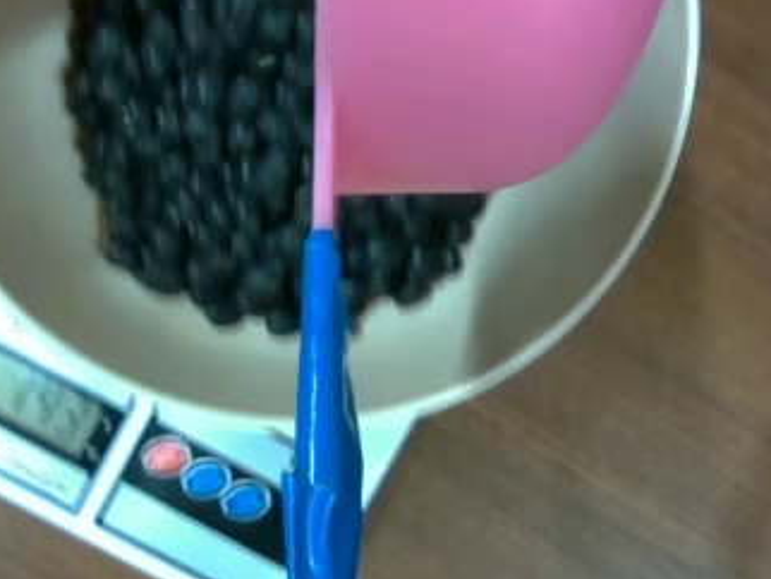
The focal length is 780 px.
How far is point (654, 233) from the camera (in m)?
0.269
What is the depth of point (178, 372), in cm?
17.9
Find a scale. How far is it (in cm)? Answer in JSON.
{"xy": [154, 482], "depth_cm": 24.6}
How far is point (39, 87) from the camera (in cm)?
20.0
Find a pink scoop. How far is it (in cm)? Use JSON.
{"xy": [484, 27], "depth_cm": 9.7}
